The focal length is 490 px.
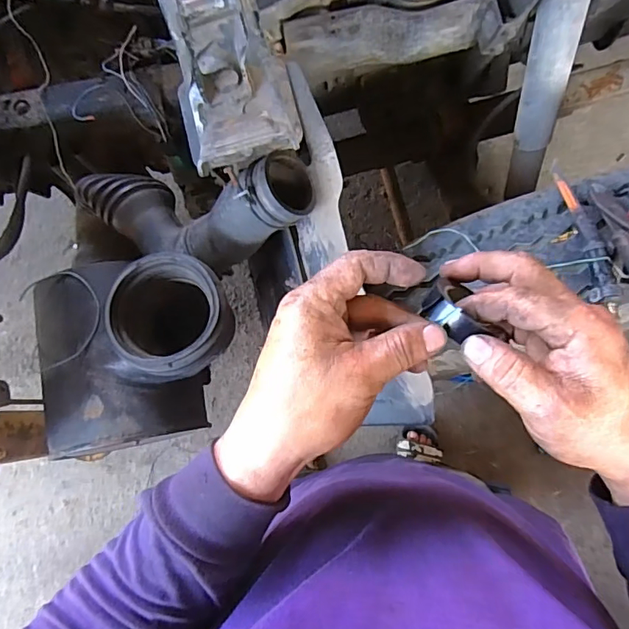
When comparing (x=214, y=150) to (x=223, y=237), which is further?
(x=223, y=237)

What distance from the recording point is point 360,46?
730 millimetres

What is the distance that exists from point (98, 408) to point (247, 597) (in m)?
0.47

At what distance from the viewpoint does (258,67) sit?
51.1 cm

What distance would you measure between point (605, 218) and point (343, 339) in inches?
17.17

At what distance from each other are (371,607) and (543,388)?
14.5 cm

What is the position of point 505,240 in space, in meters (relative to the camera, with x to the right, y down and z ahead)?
(0.232, -0.089, 0.597)

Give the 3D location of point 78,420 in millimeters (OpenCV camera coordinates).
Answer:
(-330, 150, 679)

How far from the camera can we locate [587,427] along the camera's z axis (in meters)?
0.25

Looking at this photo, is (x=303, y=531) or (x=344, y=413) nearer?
(x=344, y=413)

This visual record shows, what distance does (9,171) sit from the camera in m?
0.78

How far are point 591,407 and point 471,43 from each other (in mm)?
657

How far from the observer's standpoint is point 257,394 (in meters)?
0.28

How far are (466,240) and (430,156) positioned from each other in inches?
17.26

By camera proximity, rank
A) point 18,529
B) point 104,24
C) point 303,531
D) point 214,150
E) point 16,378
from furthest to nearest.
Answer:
point 16,378 > point 18,529 > point 104,24 > point 214,150 > point 303,531

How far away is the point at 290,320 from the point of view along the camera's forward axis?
27.5 cm

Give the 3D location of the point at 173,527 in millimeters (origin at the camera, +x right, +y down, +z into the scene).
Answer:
(-76, 116, 262)

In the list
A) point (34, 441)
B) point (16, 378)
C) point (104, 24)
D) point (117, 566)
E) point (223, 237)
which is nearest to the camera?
point (117, 566)

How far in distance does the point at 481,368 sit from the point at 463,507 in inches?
4.11

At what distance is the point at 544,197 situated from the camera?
595 mm

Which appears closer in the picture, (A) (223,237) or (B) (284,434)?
(B) (284,434)

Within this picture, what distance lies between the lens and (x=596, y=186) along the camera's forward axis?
57.5 cm

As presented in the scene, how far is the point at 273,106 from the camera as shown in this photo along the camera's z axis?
19.74 inches
